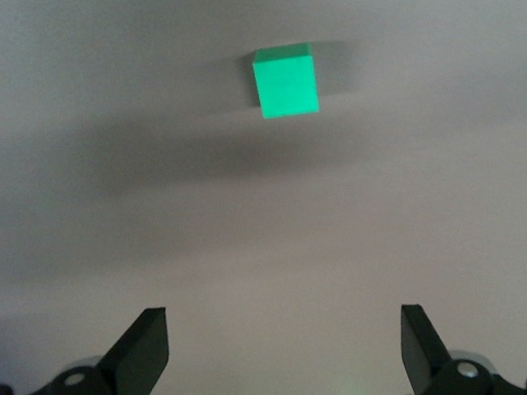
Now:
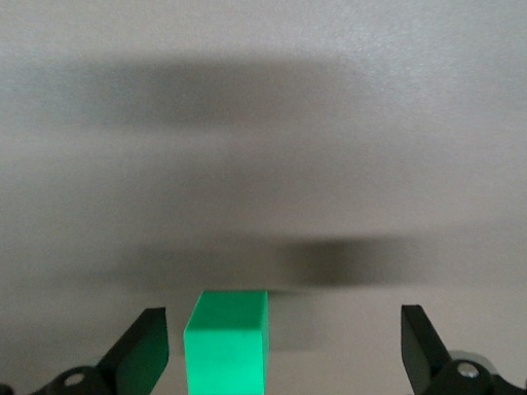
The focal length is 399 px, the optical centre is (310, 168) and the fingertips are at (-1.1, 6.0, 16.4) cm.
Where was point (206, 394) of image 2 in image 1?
[276, 113]
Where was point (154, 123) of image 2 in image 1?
out of view
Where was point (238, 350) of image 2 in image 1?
[295, 74]
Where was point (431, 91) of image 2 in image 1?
out of view
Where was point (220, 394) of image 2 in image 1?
[286, 111]
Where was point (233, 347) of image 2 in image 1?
[291, 71]
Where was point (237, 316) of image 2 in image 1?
[290, 52]
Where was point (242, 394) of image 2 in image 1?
[302, 111]
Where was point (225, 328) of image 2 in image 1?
[285, 55]
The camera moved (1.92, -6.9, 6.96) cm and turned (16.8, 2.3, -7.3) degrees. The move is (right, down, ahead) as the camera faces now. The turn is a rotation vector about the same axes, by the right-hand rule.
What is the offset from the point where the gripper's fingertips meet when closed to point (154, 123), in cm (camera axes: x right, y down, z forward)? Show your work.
In image 1: out of view, so can't triangulate
Estimated depth ~ 18.2 cm
Right of the camera = (x - centre x) * depth / focal length = (154 - 310) * 18.2 / 399 = -7.1 cm
Down from the camera = (y - centre y) * depth / focal length = (123 - 168) * 18.2 / 399 = -2.1 cm
From the fingertips = (right, down, depth) - fingertips = (-7.1, -2.1, 18.2) - (-1.1, 6.0, 16.4) = (-6.0, -8.1, 1.8) cm
Would closing now pinch that exact spot? no
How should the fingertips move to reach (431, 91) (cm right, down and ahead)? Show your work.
In image 1: out of view, so can't triangulate
Estimated depth ~ 18.1 cm
Right of the camera = (x - centre x) * depth / focal length = (431 - 310) * 18.1 / 399 = 5.5 cm
Down from the camera = (y - centre y) * depth / focal length = (91 - 168) * 18.1 / 399 = -3.5 cm
From the fingertips = (right, down, depth) - fingertips = (5.5, -3.5, 18.1) - (-1.1, 6.0, 16.4) = (6.6, -9.5, 1.7) cm
Would closing now pinch that exact spot? no
